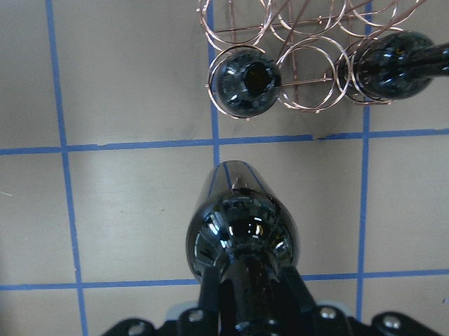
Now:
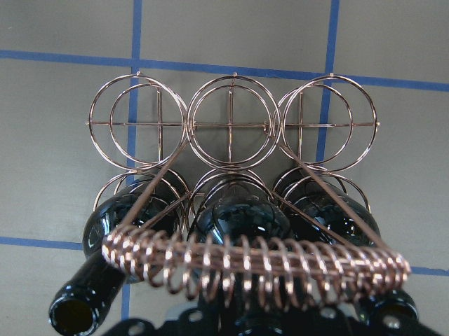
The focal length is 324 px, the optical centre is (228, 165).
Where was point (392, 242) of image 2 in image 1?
[434, 108]
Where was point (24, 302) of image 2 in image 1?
[135, 195]
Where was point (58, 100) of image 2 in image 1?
[148, 20]
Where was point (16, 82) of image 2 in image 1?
[113, 9]
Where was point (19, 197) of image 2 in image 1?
[124, 107]
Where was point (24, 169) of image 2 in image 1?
[126, 82]
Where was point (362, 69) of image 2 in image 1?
out of view
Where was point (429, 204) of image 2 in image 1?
out of view
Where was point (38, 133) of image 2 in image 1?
[135, 50]
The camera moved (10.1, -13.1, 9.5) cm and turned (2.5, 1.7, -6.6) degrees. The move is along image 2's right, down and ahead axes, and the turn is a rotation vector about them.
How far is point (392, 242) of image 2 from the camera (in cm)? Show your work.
In image 1: (434, 108)
Lens distortion: small
With the camera's turn undone = (434, 108) rotated by (-2.5, -1.7, 6.6) degrees = (424, 146)
Shift in y = 146 - 242 = -96 px
Pixels from centre = 146 - 165 = -19 px
Depth = (focal length * move down - pixels from centre * move ahead) / shift = (324 * (-13.1) - (-19) * 9.5) / (-96) = (-4244.4 - (-180.5)) / (-96) = -4063.9 / (-96) = 42.3 cm
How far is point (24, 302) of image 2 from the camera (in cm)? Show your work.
In image 1: (135, 195)
Lens distortion: small
With the camera's turn undone = (135, 195) rotated by (-2.5, -1.7, 6.6) degrees = (120, 198)
Shift in y = 198 - 302 = -104 px
Pixels from centre = 198 - 165 = 33 px
Depth = (focal length * move down - pixels from centre * move ahead) / shift = (324 * (-13.1) - 33 * 9.5) / (-104) = (-4244.4 - 313.5) / (-104) = -4557.9 / (-104) = 43.8 cm
